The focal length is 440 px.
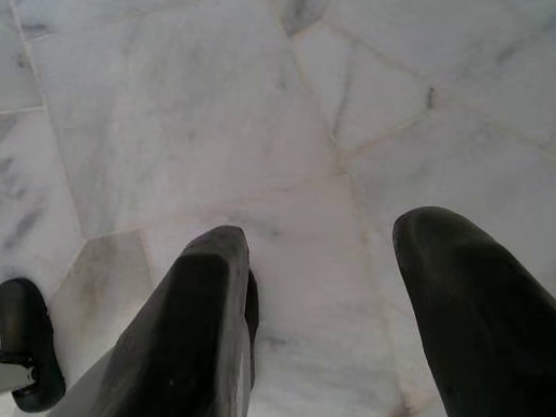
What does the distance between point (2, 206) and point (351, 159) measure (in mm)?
528

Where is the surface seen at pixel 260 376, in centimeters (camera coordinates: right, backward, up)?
(-2.5, -63.4, -24.5)

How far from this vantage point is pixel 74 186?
0.641 metres

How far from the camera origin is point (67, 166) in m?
0.641

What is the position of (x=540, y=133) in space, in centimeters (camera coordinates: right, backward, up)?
(38.5, -65.9, 11.0)

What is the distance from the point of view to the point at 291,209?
645mm

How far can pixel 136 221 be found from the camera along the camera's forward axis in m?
0.642

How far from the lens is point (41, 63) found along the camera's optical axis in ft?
2.113

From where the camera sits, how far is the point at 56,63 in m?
0.645

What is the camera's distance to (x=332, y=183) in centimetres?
64.7

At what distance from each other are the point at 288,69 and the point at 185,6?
7.22 inches

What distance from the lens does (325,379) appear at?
25.03 inches

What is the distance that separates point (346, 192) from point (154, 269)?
306 millimetres

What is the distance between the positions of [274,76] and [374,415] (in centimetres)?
51.7

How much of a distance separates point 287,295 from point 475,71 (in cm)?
43.1

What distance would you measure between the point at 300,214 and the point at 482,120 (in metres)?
0.301

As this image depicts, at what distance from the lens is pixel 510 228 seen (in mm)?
653

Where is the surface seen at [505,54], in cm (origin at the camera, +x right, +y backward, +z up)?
(33.7, -66.0, 22.8)
